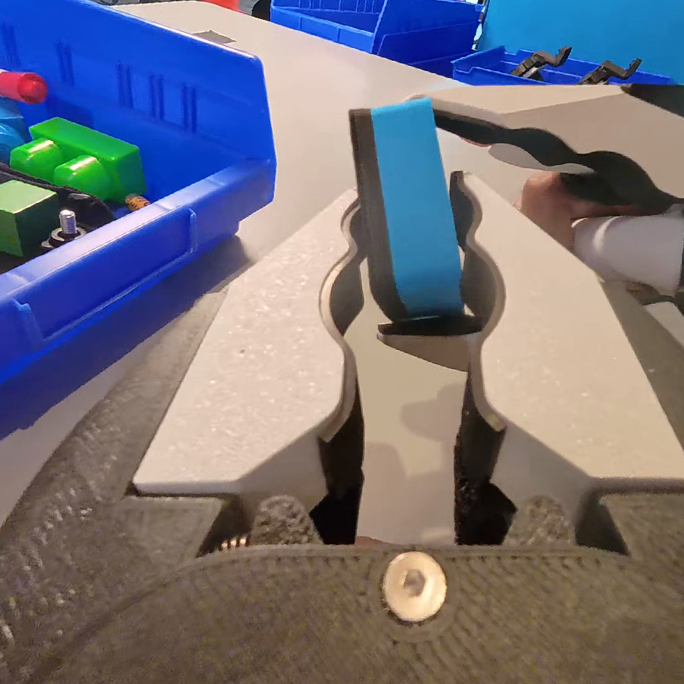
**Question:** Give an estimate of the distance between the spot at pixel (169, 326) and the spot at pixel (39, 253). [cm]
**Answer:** approximately 8.4 centimeters

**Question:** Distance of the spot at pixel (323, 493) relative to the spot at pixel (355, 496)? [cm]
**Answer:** approximately 12.2 centimeters

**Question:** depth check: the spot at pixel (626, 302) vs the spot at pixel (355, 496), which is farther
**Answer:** the spot at pixel (355, 496)

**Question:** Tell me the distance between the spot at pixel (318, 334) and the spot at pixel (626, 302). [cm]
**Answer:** approximately 5.3 centimeters

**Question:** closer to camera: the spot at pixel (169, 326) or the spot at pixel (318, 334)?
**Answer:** the spot at pixel (318, 334)

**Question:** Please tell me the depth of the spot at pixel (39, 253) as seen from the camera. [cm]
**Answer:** approximately 27.8 centimeters

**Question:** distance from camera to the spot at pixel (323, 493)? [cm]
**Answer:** approximately 8.4 centimeters

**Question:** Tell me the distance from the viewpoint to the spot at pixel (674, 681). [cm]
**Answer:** approximately 4.7 centimeters

